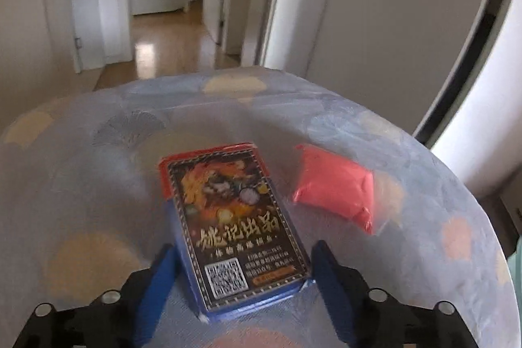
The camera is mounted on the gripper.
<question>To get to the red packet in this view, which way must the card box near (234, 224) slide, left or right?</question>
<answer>right</answer>
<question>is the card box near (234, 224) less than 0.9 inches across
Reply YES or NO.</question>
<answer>NO</answer>
